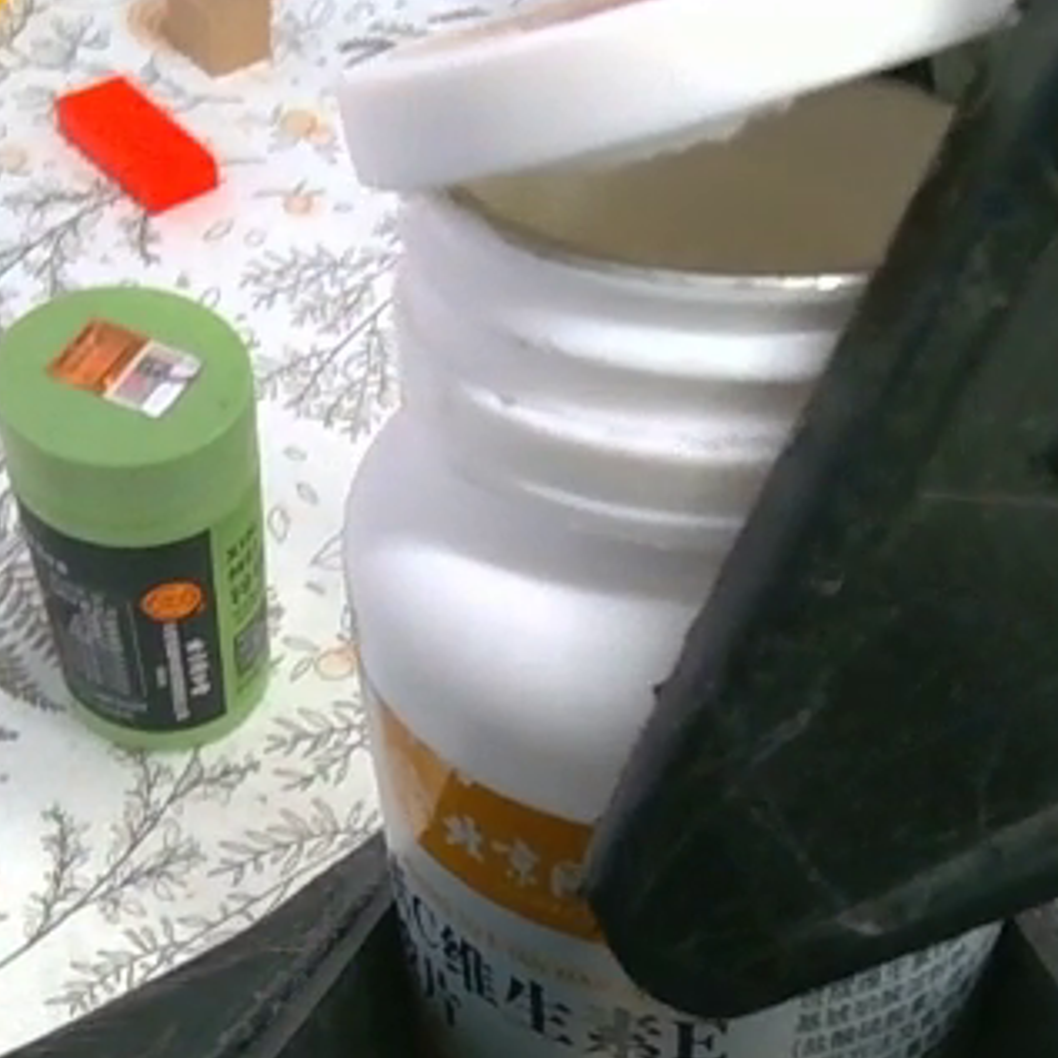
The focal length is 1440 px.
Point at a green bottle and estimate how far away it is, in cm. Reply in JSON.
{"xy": [121, 375], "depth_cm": 28.0}
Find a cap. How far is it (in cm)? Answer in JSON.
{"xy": [622, 71], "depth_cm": 6.3}
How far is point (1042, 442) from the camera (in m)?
0.06
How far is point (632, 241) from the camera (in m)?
0.07
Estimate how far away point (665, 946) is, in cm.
7.5
